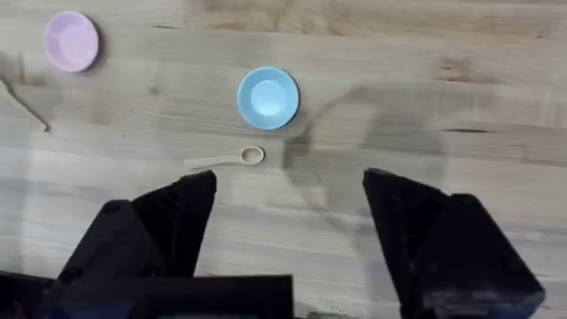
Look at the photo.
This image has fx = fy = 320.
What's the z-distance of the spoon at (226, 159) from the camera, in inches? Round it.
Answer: The camera is separated from the spoon at (226, 159) by 17 in.
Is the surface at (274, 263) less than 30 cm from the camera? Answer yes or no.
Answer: No
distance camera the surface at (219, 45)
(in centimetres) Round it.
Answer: The surface at (219, 45) lies at roughly 42 cm from the camera.
